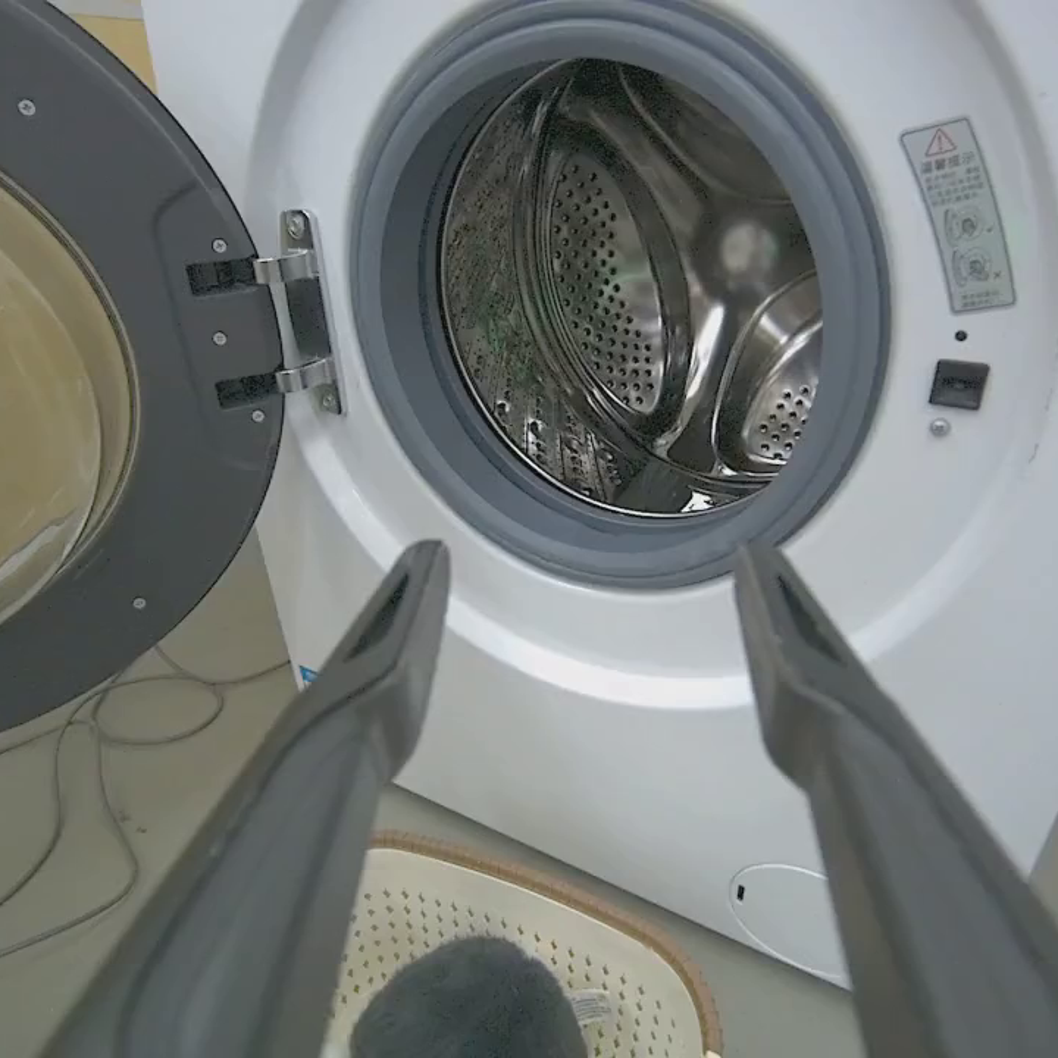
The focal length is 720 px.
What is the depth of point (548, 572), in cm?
50.4
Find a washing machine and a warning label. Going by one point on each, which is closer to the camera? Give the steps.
Washing machine: at (598, 288), depth ≈ 79.1 cm
Warning label: at (944, 149), depth ≈ 29.4 cm
Depths: 29.4 < 79.1
Closer: warning label
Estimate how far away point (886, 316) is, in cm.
33.8
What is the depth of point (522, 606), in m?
0.53
